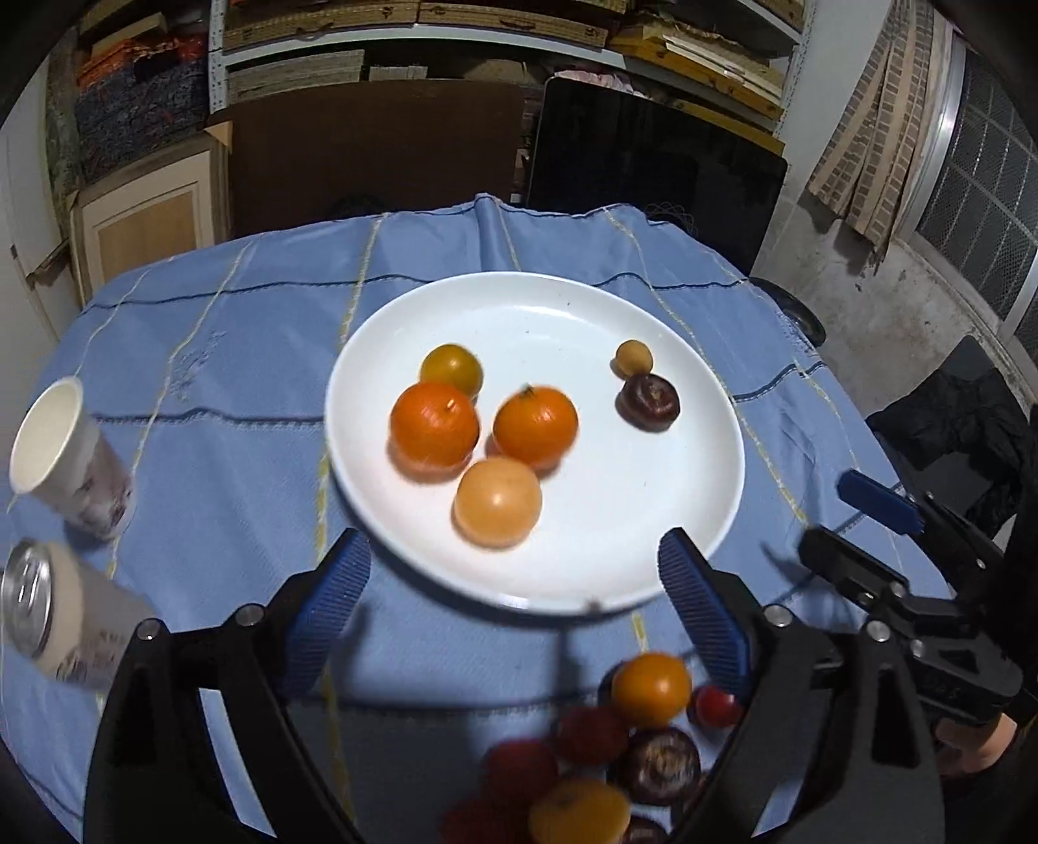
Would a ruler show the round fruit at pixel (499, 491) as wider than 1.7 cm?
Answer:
yep
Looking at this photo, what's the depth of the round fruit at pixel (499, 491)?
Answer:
I'd estimate 18.2 cm.
